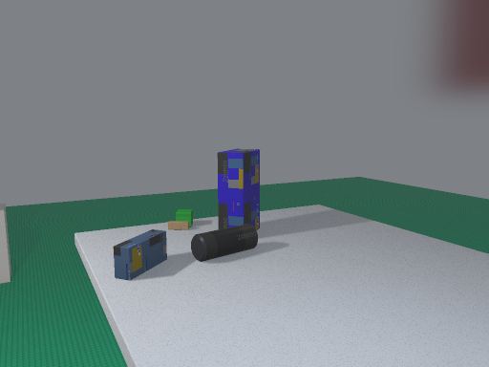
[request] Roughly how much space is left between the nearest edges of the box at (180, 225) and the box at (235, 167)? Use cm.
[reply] Roughly 9.7 centimetres
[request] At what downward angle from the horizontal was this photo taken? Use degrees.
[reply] Roughly 9°
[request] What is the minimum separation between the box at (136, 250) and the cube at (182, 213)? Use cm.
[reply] Roughly 23.2 centimetres
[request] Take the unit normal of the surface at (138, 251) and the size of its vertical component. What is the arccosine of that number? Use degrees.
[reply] Roughly 90°
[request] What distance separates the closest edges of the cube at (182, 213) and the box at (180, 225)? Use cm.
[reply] Roughly 1.5 centimetres
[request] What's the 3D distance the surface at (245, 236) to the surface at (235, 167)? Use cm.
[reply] Roughly 16.3 centimetres
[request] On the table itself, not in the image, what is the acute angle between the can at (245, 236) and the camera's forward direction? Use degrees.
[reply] Roughly 51°
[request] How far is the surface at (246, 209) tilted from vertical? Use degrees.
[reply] Roughly 0°
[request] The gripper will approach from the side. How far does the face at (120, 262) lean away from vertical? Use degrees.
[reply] Roughly 0°
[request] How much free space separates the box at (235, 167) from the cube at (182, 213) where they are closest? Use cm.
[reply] Roughly 10.3 centimetres
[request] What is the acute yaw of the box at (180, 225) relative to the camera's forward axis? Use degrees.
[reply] Roughly 83°
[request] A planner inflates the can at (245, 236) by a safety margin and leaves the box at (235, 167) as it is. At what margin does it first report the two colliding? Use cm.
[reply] Roughly 3.5 centimetres
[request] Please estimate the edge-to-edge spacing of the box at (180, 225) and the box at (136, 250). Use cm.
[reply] Roughly 20.7 centimetres
